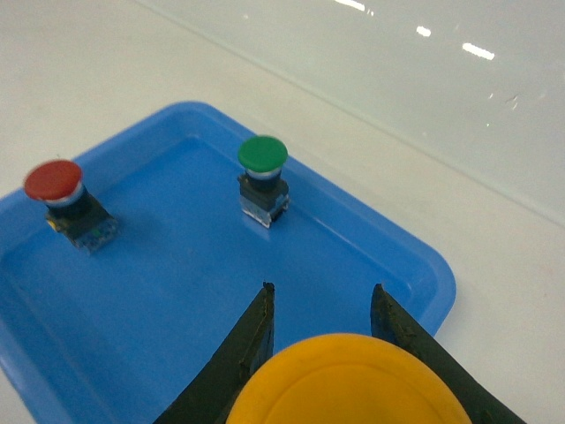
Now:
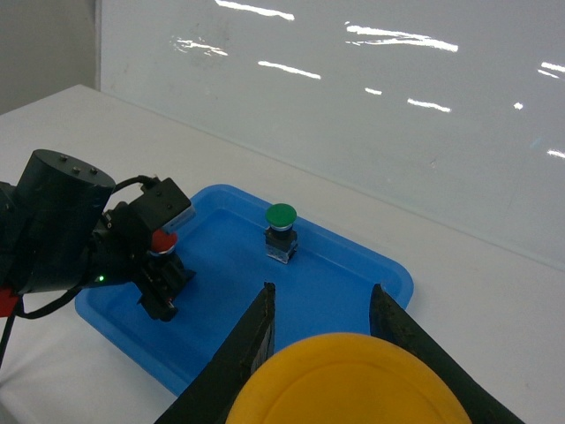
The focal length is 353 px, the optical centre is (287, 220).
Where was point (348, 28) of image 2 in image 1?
out of view
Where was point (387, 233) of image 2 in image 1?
[424, 200]
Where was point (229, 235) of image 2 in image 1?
[195, 175]
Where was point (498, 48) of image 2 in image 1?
out of view
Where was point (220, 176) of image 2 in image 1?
[202, 92]
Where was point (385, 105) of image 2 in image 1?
[454, 1]
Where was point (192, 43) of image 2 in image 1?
out of view
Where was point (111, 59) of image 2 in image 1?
out of view
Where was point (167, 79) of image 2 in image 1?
out of view
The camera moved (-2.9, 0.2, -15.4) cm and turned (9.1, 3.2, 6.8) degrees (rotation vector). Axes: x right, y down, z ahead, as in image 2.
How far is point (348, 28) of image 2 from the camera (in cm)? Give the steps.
Match in image 1: out of view, so can't triangulate
Depth ≈ 51.7 cm
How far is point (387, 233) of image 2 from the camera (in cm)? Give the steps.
Match in image 1: (424, 200)
Lens distortion: small
With the camera's turn undone = (424, 200) rotated by (-9.1, -3.2, -6.8) degrees = (402, 241)
Disparity in x = 402 - 387 = 15 px
Pixels from centre = 402 - 287 = 115 px
Depth = (focal length × move right - pixels from centre × move ahead) / disparity = (353 × (-2.9) - 115 × (-15.4)) / 15 = (-1023.7 - (-1771)) / 15 = 747.3 / 15 = 49.8 cm
